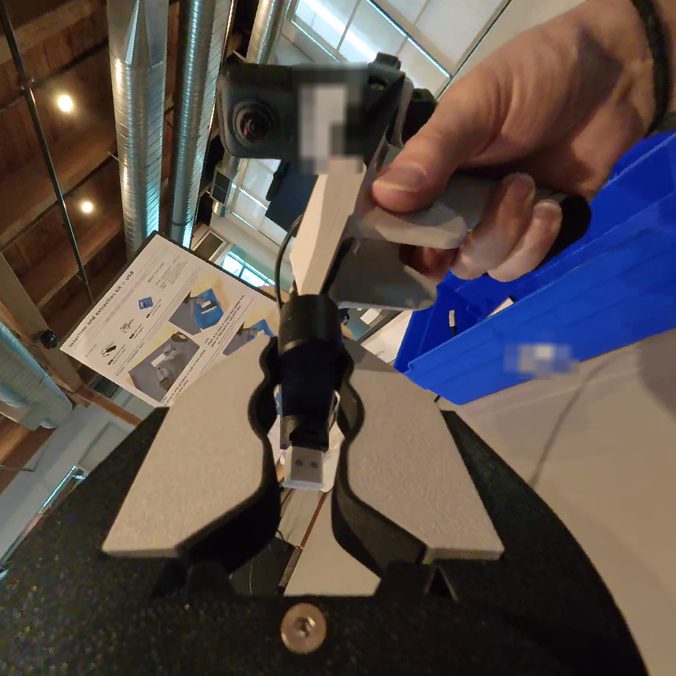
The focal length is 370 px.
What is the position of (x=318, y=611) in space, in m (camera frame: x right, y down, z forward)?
(-0.003, 0.038, 0.047)

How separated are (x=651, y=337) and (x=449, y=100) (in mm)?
298

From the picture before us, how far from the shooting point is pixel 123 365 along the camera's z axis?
62.5 centimetres

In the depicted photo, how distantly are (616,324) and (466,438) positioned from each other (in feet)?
1.061

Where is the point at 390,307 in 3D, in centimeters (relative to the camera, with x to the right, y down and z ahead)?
(2.2, -1.2, 17.1)

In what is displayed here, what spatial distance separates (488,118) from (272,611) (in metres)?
0.178

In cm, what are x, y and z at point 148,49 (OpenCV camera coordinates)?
(-142.6, -209.9, 284.1)

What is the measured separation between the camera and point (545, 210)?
181 millimetres

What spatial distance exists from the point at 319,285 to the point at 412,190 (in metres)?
0.047

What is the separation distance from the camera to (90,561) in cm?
5.4

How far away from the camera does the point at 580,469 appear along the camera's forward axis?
308mm

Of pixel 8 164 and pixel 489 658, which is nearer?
pixel 489 658

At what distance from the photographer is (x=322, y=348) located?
0.106m

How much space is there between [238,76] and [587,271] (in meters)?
0.274

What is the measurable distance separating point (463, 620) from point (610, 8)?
0.231 metres

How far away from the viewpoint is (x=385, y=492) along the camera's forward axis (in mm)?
70

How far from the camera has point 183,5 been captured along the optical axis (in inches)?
124.46

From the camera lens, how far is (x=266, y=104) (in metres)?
0.213

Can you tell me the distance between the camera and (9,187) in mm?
3029
